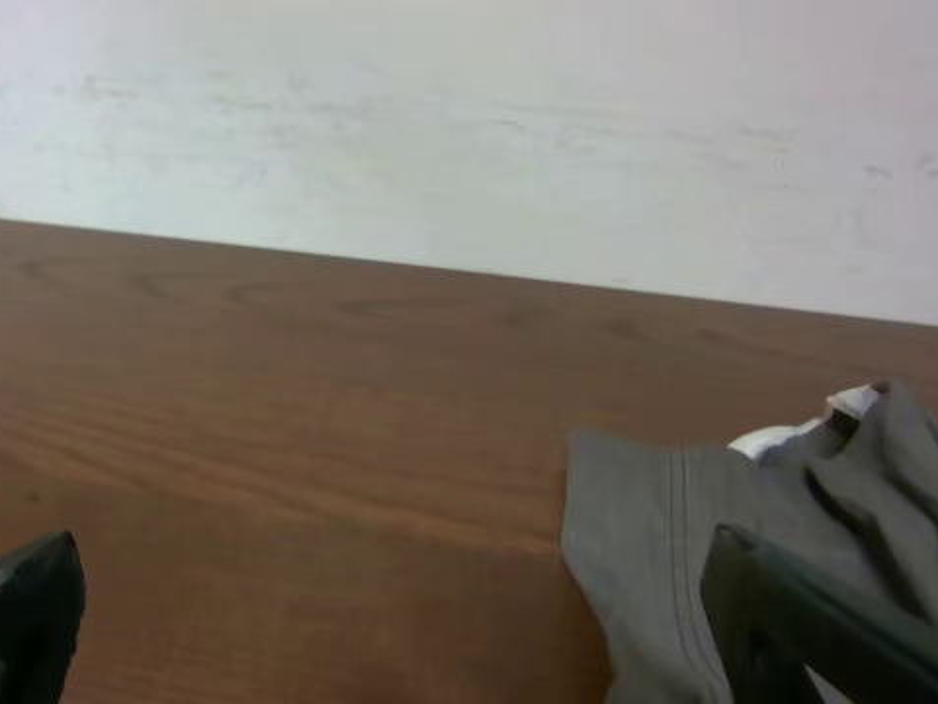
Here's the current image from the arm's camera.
Query: I need the distance between the fingertips and the fabric at (864, 497).
(A) 0.906 m
(B) 0.546 m
(C) 0.329 m
Result: C
